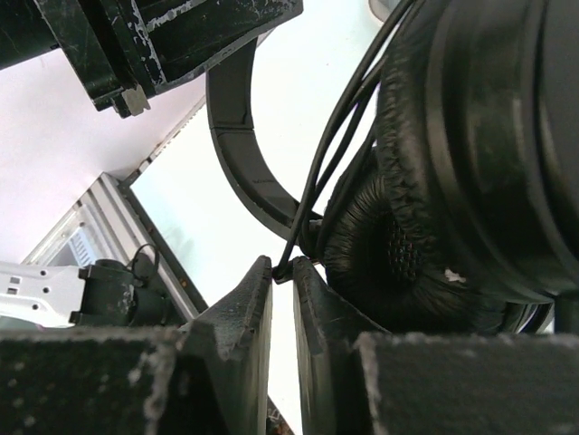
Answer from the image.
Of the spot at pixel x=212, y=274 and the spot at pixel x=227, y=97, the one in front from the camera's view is the spot at pixel x=227, y=97.
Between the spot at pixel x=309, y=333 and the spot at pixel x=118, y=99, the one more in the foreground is the spot at pixel x=309, y=333.
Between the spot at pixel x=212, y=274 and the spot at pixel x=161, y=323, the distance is 9 centimeters.
